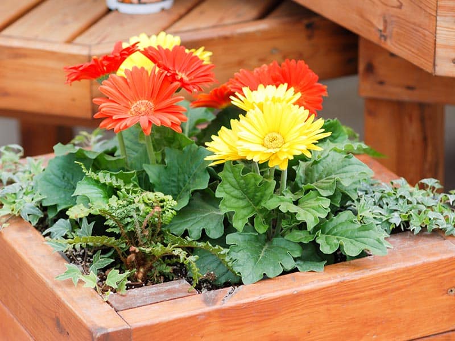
Operator: Work out how long the yellow gerbera daisy at column 155, row 42 is. Measure in m.
Robot: About 0.10 m, I think.
Operator: Give me the width of the wooden bench leg at column 406, row 137, please. Measure in m.
Robot: Maybe 0.15 m.
Operator: Give me the depth of the gerbera leaf at column 331, row 173. Measure in m.
Robot: I'd say 1.19 m.
Operator: What's the overall length of the orange gerbera daisy at column 284, row 76, in m?
Robot: I'd put the orange gerbera daisy at column 284, row 76 at 0.10 m.
